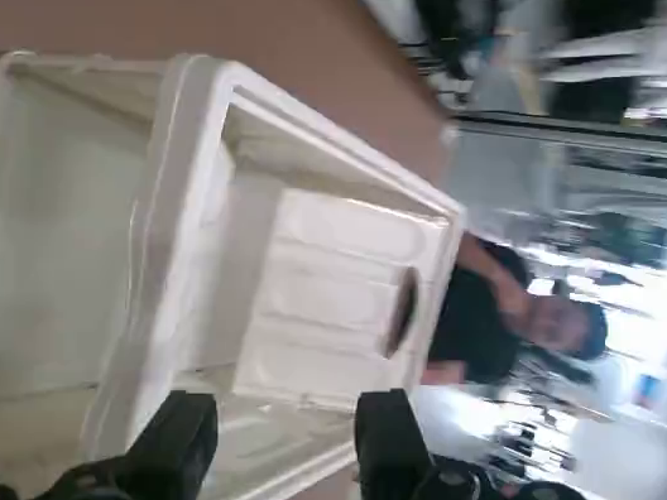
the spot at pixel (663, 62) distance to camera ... 13 feet
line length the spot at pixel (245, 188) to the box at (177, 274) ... 1 foot
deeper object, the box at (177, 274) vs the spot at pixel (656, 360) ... The spot at pixel (656, 360)
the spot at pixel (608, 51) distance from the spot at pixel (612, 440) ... 15 feet
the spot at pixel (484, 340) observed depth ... 5 feet
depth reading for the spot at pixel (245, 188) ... 2 feet
